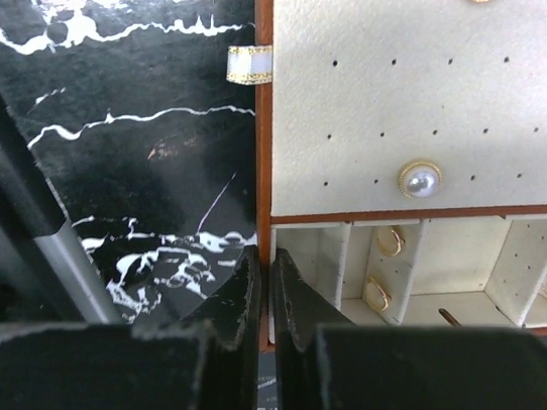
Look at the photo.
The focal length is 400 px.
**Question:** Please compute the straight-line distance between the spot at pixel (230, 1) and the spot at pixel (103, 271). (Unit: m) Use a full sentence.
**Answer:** In the real scene, the spot at pixel (230, 1) and the spot at pixel (103, 271) are separated by 0.12 meters, point to point.

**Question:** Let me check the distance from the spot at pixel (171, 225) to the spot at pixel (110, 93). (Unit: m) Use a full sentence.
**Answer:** The Euclidean distance from the spot at pixel (171, 225) to the spot at pixel (110, 93) measures 0.06 meters.

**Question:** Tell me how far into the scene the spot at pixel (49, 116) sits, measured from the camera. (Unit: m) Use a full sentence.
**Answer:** The depth of the spot at pixel (49, 116) is 0.13 meters.

